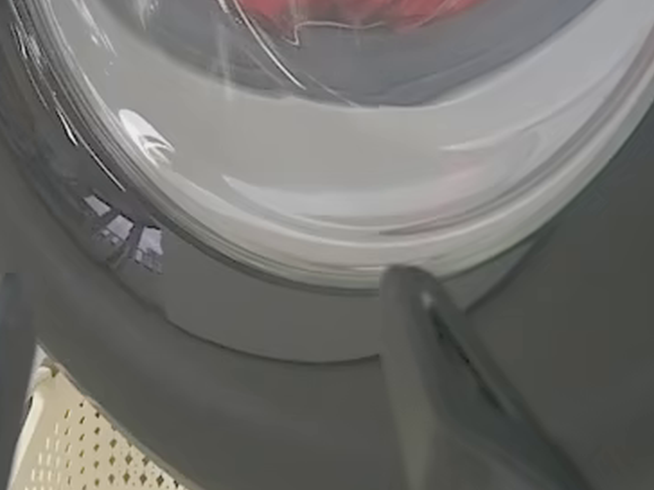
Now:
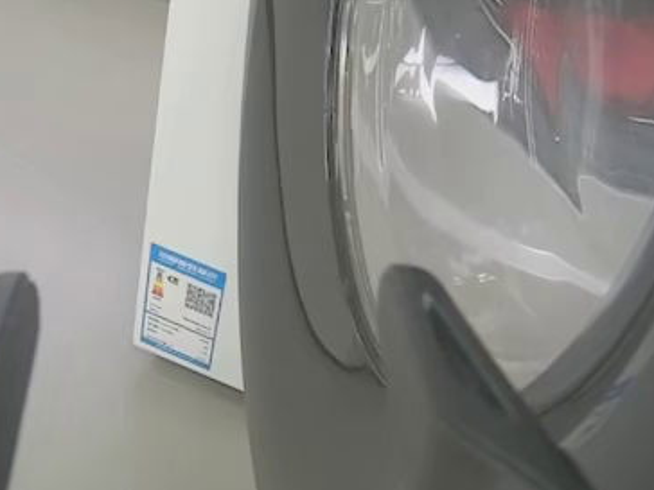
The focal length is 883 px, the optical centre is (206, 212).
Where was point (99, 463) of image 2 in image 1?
out of view
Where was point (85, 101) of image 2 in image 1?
out of view
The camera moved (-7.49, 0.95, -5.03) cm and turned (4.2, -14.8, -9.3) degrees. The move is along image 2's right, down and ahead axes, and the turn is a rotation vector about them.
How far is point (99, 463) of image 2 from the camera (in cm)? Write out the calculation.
Same point in image 1: out of view, so can't triangulate
Estimated depth: about 70.4 cm
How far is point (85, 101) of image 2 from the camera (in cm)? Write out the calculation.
Same point in image 1: out of view, so can't triangulate
Estimated depth: about 114.8 cm
